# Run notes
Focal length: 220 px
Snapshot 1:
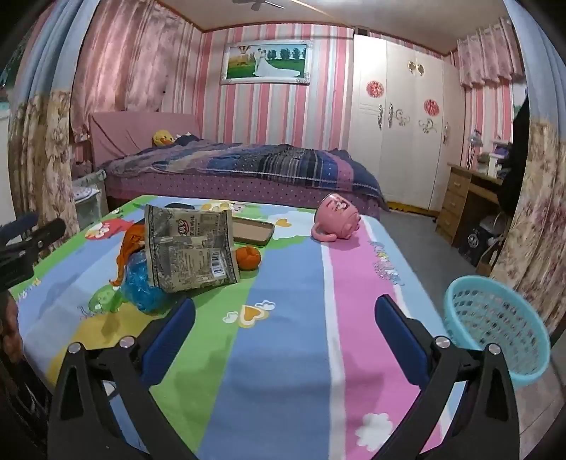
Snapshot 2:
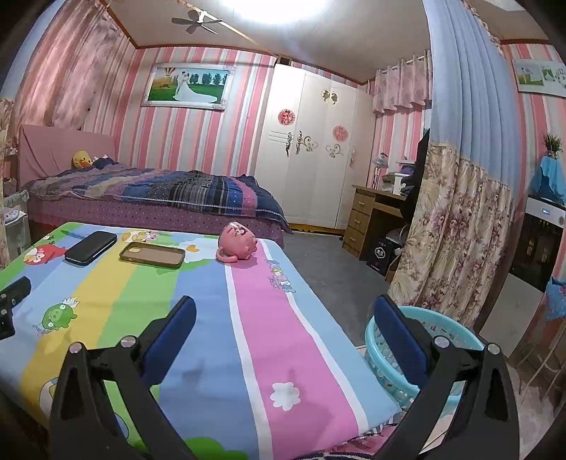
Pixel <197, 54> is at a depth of two hundred twenty-eight centimetres.
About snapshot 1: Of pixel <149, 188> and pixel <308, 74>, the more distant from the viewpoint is pixel <308, 74>.
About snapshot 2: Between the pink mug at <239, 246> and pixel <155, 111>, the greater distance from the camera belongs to pixel <155, 111>.
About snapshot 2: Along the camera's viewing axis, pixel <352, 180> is two hundred eighty-six centimetres out.
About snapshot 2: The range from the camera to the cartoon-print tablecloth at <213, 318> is twenty-nine centimetres.
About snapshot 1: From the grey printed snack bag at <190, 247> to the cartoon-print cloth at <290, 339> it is fifteen centimetres.
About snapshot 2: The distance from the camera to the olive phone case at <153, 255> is forty-two centimetres.
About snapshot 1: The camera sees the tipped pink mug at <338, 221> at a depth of forty centimetres.
